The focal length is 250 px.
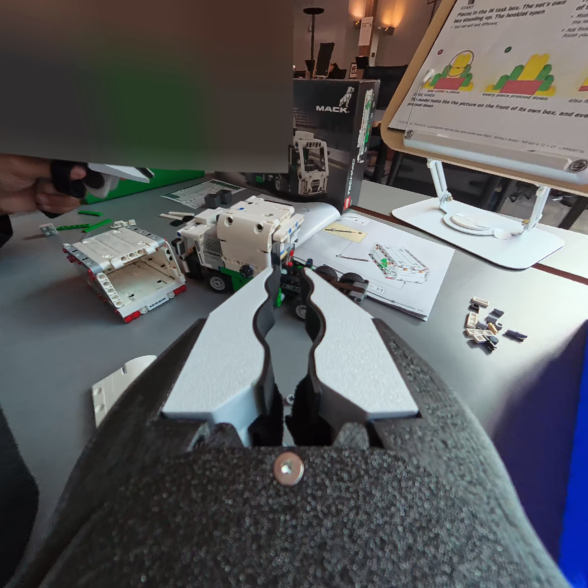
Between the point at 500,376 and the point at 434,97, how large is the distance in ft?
1.22

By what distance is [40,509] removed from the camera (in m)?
0.15

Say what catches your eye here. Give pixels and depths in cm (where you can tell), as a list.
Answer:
- paper stand (478, 236): 40.3 cm
- truck (239, 246): 23.7 cm
- curved panel (120, 381): 19.8 cm
- body shell (123, 272)
- blue bin (578, 449): 16.4 cm

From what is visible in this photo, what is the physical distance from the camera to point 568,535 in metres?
0.13

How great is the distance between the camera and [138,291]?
27.7cm

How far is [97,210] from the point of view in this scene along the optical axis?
479 millimetres

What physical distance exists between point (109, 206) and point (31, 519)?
1.659 ft

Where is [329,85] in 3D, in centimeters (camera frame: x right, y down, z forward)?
(5.3, -30.3, 36.8)

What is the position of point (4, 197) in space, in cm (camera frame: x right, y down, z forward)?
(-36.2, -12.0, 31.2)

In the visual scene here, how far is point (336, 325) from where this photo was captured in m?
0.09

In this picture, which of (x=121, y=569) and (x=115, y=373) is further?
(x=115, y=373)

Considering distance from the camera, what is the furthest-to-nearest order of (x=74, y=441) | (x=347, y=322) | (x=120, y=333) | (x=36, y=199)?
(x=36, y=199)
(x=120, y=333)
(x=74, y=441)
(x=347, y=322)

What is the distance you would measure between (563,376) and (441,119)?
1.095 feet

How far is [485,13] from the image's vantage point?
319 mm

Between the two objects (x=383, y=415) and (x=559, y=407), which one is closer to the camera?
(x=383, y=415)

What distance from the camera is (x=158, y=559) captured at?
0.04 m

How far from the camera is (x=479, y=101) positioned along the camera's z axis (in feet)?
1.03

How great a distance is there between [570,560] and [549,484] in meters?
0.04
